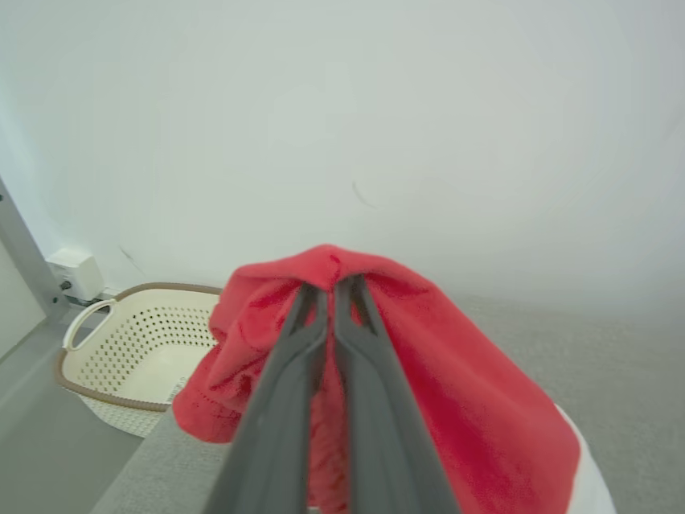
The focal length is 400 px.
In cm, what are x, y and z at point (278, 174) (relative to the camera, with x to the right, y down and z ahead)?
(-8.0, -10.4, 48.5)

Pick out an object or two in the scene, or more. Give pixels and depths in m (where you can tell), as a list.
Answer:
- perforated basket [149,345]: 0.705 m
- red garment [454,409]

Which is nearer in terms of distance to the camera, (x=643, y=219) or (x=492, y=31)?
(x=492, y=31)

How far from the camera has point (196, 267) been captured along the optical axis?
0.629 meters

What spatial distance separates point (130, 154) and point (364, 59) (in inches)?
14.69

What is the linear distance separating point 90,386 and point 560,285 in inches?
26.55

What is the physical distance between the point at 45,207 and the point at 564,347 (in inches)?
32.31

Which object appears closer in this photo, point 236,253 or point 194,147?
point 194,147

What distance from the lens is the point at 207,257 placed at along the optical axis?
0.607m

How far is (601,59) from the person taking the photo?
1.057ft

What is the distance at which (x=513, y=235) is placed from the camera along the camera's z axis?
0.432 metres

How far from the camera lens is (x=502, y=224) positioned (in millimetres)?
428

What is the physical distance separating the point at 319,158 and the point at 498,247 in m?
0.226

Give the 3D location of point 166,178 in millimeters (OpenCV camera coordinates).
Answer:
(-254, -113, 550)

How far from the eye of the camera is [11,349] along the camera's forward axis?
2.158 feet

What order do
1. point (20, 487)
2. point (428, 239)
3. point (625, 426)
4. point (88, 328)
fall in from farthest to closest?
point (88, 328) > point (20, 487) > point (428, 239) > point (625, 426)

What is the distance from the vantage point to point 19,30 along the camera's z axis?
0.492 metres

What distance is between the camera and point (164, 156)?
52.8 cm
